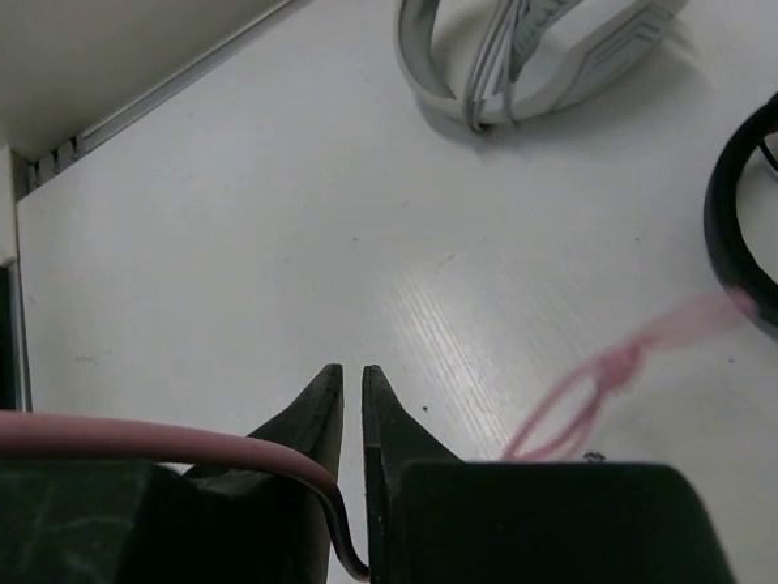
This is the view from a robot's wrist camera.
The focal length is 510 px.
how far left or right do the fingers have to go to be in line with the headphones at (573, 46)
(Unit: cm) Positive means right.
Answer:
+12.9
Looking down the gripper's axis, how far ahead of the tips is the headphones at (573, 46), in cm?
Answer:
24.7
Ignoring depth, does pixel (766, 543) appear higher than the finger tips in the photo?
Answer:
no
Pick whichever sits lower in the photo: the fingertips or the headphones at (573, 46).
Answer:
the fingertips
